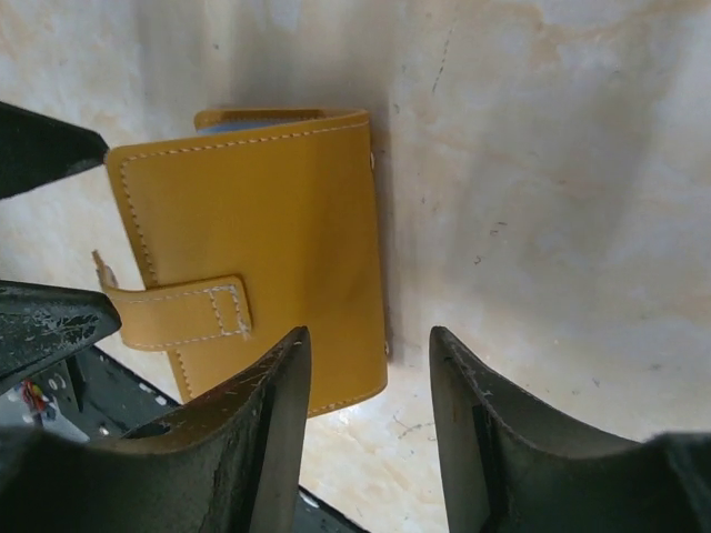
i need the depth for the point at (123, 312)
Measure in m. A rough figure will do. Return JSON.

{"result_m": 0.15}

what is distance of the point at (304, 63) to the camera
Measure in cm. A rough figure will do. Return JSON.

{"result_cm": 16}

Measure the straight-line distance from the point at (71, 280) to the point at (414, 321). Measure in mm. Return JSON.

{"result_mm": 266}

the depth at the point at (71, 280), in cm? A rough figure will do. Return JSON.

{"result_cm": 34}

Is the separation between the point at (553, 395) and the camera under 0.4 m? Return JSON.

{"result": true}

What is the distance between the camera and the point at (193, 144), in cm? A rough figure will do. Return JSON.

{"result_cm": 14}

